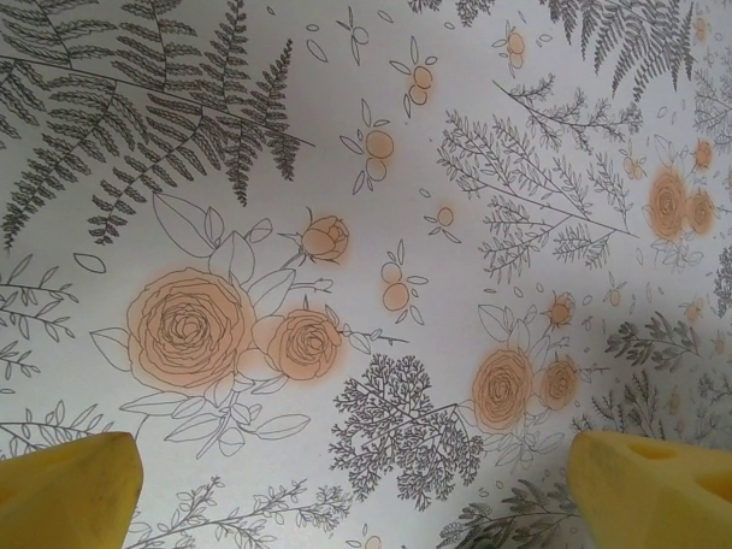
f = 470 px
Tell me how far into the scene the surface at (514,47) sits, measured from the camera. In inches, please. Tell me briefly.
Looks like 8.7 inches.
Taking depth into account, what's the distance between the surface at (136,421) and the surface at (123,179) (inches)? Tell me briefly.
Roughly 2.9 inches.
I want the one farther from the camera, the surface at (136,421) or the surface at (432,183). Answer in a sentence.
I think the surface at (432,183).
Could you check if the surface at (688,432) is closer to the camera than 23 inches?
Yes
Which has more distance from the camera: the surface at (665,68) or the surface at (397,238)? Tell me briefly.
the surface at (665,68)
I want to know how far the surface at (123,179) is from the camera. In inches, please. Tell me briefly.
Around 5.6 inches.
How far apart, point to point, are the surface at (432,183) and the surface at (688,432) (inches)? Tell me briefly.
roughly 10.5 inches
